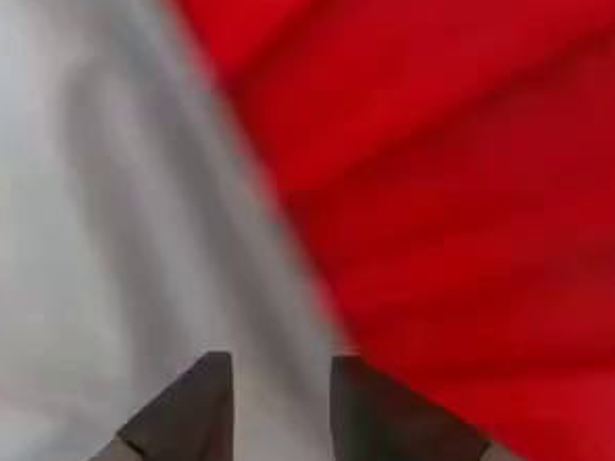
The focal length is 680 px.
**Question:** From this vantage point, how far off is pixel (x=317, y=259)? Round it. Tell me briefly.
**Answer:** 0.18 meters.

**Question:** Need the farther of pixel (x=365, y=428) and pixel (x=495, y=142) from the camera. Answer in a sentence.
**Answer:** Pixel (x=495, y=142) is the more distant one.

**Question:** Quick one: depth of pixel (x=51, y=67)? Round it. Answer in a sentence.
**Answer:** I'd estimate 0.16 meters.

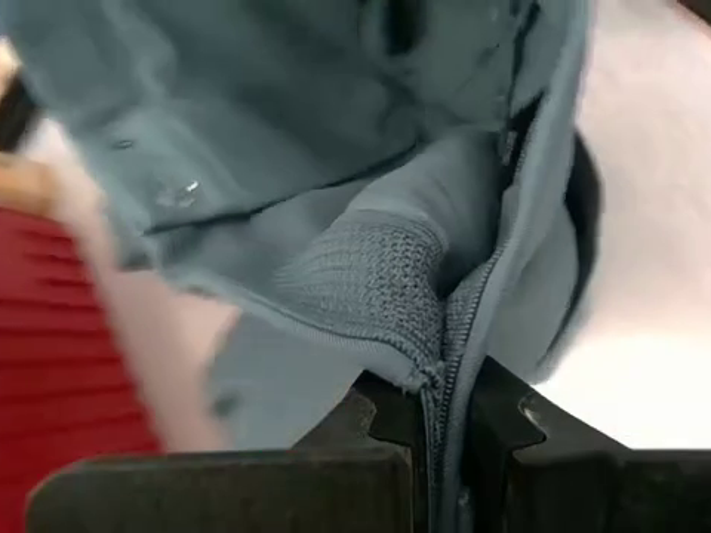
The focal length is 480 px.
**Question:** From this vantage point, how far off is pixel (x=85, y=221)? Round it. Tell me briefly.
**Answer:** 0.56 meters.

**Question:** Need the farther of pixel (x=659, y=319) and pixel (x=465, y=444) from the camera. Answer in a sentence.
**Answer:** Pixel (x=659, y=319) is the more distant one.

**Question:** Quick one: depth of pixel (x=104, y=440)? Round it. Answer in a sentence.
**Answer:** I'd estimate 0.40 meters.

